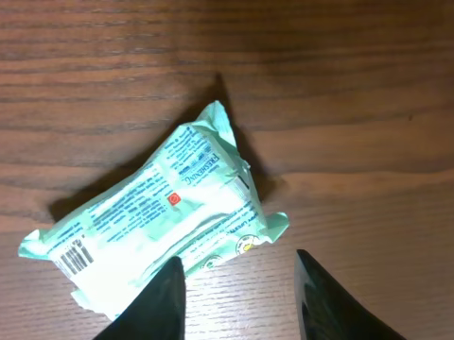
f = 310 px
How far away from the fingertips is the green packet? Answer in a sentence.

I estimate 5.9 cm.

